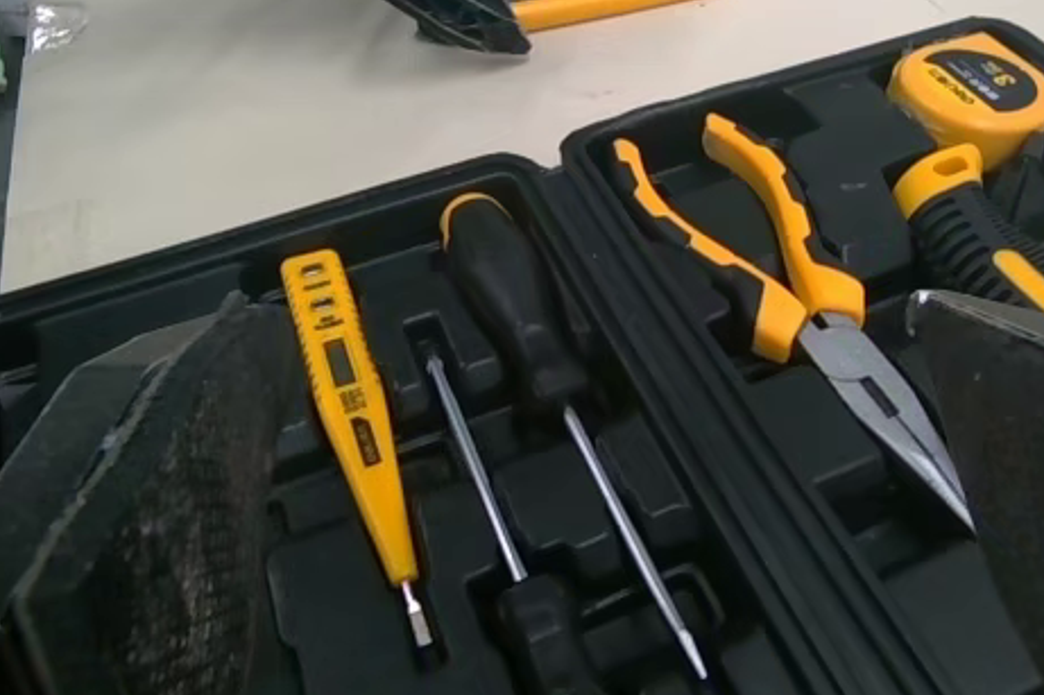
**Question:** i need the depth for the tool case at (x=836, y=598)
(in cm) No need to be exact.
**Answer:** 19 cm

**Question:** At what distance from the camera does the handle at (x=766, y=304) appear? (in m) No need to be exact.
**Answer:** 0.24 m

